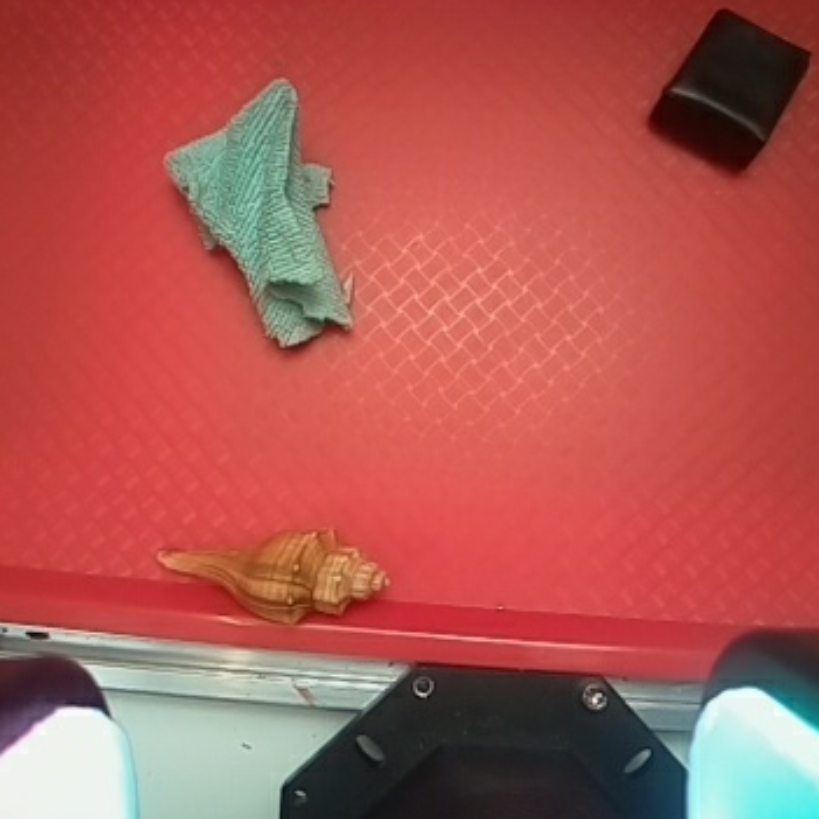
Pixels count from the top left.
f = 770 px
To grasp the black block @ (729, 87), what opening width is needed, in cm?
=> 4.2
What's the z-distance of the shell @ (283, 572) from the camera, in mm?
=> 273
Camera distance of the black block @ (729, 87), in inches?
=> 11.2
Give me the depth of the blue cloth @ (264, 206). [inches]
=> 10.8
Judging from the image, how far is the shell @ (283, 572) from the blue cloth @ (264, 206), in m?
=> 0.131
